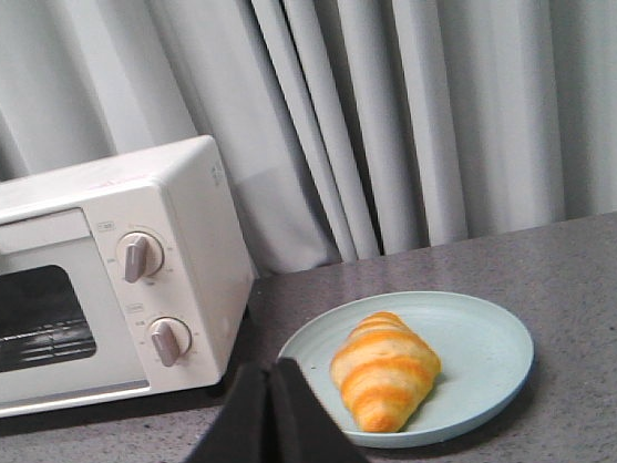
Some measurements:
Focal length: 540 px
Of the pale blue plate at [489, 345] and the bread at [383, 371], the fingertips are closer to the bread.
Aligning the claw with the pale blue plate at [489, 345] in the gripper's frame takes 18.1 cm to the right and 15.5 cm down.
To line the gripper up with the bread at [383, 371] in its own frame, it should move 8.4 cm to the right and 14.6 cm down.
